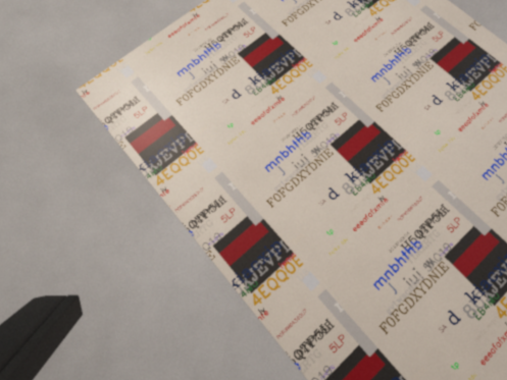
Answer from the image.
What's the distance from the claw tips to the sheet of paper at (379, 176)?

The distance from the fingertips to the sheet of paper is 13.2 cm.

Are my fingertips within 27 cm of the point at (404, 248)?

yes

